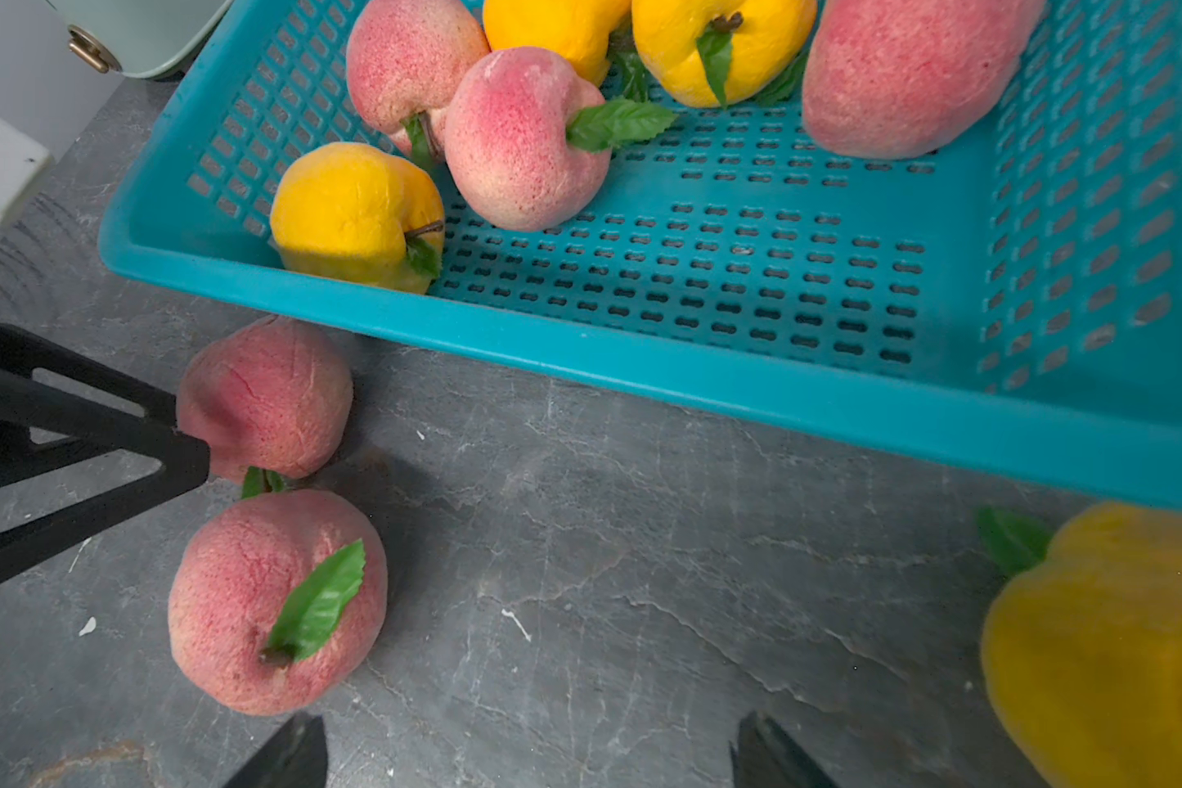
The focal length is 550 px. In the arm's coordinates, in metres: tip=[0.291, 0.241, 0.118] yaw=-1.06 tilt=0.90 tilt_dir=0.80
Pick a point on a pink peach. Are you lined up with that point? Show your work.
Pink peach: pixel (527, 179)
Going straight down, the gripper lands at: (644, 645)
Gap right in the picture: about -0.030 m
Gap up in the picture: about 0.166 m
Picture right, in the arm's axes = (cos(yaw), sin(yaw)) = (cos(-1.06), sin(-1.06)) = (0.489, -0.872)
Picture up, in the arm's axes = (-sin(yaw), cos(yaw)) = (0.872, 0.489)
Move = gap right * picture right + gap up * picture up = -0.030 * (0.489, -0.872) + 0.166 * (0.872, 0.489) = (0.130, 0.107) m
Goal = tip + move = (0.291, 0.241) + (0.130, 0.107) = (0.421, 0.348) m
Distance to move = sqrt(0.130^2 + 0.107^2) = 0.168 m
Lined up (within 0.02 m)? 0.168 >= 0.02, so no
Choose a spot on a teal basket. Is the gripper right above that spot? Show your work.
Teal basket: pixel (1045, 302)
Going straight down, the gripper lands at: (644, 645)
Gap right in the picture: about 0.127 m
Gap up in the picture: about 0.088 m
Picture right, in the arm's axes = (cos(yaw), sin(yaw)) = (cos(-1.06), sin(-1.06)) = (0.489, -0.872)
Picture up, in the arm's axes = (-sin(yaw), cos(yaw)) = (0.872, 0.489)
Move = gap right * picture right + gap up * picture up = 0.127 * (0.489, -0.872) + 0.088 * (0.872, 0.489) = (0.139, -0.068) m
Goal = tip + move = (0.291, 0.241) + (0.139, -0.068) = (0.430, 0.173) m
Distance to move = sqrt(0.139^2 + (-0.068)^2) = 0.155 m
Lined up (within 0.02 m)? 0.155 >= 0.02, so no
